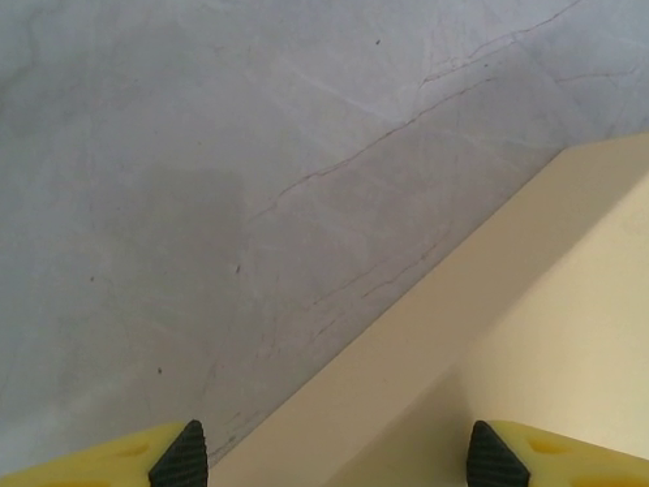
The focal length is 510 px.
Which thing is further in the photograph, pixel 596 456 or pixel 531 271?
pixel 531 271

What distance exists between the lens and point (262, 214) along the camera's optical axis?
11.9 cm

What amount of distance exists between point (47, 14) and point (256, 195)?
5.5 centimetres

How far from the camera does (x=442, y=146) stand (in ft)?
0.429

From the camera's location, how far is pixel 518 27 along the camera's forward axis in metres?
0.135

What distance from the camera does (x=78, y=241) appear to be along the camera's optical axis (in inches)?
4.28

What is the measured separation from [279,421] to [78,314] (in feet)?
0.163

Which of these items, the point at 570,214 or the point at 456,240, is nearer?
the point at 570,214

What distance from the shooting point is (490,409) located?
3.64 inches

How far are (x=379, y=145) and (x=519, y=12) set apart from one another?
0.176 ft

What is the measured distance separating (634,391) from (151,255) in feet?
0.346

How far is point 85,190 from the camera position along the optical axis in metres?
0.108

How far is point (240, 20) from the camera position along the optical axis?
0.115m

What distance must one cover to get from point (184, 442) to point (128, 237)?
0.049m

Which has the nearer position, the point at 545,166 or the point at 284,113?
the point at 284,113

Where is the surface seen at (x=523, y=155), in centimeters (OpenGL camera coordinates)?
(5.4, 2.4, -13.7)

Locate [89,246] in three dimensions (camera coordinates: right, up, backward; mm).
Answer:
(-50, -1, -109)

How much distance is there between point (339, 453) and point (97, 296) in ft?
0.201

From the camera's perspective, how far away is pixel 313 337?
124mm

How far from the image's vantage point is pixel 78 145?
0.353ft

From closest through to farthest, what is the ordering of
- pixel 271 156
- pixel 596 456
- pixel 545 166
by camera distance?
pixel 596 456 < pixel 271 156 < pixel 545 166

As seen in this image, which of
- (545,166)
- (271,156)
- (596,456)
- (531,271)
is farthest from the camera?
(545,166)

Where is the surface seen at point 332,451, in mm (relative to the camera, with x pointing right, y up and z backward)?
(2, -37, -91)
